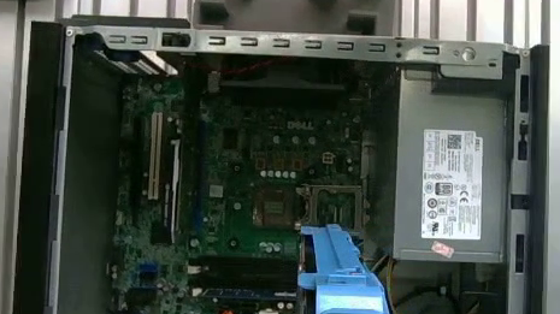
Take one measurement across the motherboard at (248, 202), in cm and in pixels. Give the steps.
Real span: about 24.5 cm
Edges: (118, 194), (366, 210)
Span in pixels = sqrt((366 - 118)^2 + (210 - 194)^2) = 249 px
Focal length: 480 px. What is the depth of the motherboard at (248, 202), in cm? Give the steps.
Distance from the camera = focal length * real span / span in pixels = 480 * 24.5 / 249 = 47.2 cm
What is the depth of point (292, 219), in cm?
47.6
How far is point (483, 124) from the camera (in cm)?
34.2
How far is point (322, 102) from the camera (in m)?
0.420
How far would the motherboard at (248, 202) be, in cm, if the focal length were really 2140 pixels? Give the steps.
Distance from the camera = focal length * real span / span in pixels = 2140 * 24.5 / 249 = 210.6 cm
